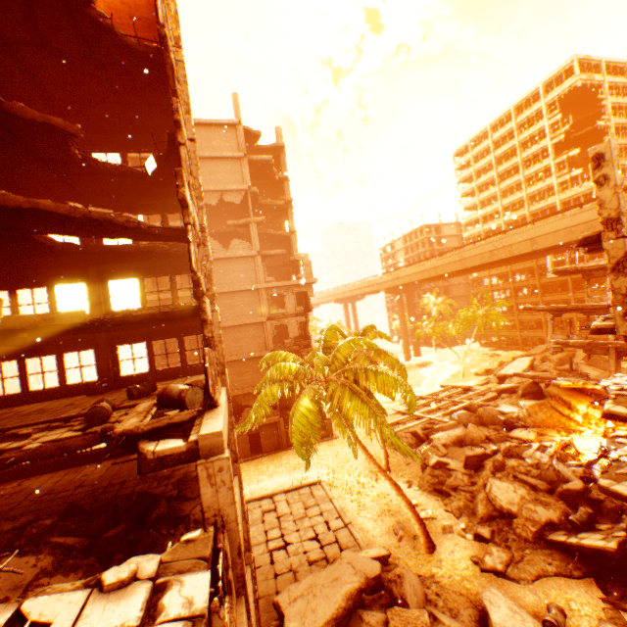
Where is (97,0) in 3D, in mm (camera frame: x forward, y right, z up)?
(8453, -5825, 8440)

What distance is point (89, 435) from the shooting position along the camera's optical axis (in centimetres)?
788

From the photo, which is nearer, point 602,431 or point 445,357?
point 602,431

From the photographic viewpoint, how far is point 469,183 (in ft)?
224

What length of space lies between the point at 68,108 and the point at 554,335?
36.3 metres

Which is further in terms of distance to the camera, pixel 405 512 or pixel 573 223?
pixel 573 223

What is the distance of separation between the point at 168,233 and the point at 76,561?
8401 millimetres

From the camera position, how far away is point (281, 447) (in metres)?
29.2

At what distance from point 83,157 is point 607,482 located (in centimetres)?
2242

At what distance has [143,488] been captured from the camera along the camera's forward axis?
1070cm

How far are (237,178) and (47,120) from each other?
21.9m

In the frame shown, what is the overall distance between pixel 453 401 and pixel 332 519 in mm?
21672

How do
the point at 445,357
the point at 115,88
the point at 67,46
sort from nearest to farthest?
the point at 67,46 < the point at 115,88 < the point at 445,357

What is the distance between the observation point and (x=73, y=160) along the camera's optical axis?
10.8 meters

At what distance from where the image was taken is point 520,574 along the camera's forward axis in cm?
1237

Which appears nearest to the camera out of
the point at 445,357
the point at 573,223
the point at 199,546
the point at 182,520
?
the point at 199,546

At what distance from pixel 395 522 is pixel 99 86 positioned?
2333cm

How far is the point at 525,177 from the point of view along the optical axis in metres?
52.6

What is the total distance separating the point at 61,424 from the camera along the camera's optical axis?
9172 mm

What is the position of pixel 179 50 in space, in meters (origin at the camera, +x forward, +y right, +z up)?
(10.91, -4.66, 9.16)

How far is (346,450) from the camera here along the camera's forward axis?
27672mm

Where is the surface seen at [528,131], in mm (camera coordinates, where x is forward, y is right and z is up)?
(50906, 34919, 29510)

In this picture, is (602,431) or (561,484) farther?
(602,431)
